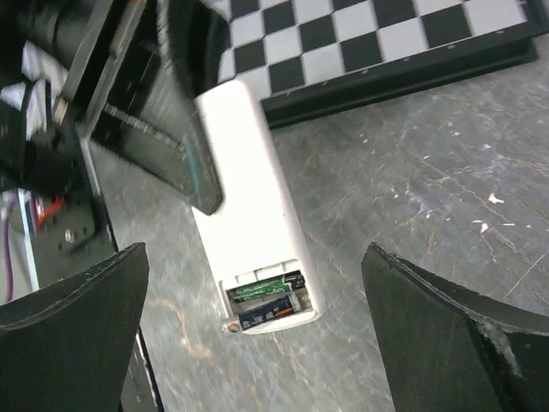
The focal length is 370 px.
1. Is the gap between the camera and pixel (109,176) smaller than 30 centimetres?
No.
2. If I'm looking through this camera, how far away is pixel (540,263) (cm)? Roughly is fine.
29 centimetres.
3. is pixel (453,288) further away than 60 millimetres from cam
Yes.
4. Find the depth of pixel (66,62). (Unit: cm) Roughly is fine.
21 centimetres.
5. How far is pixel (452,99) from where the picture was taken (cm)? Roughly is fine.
34 centimetres.
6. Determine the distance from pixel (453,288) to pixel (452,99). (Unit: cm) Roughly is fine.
29 centimetres.
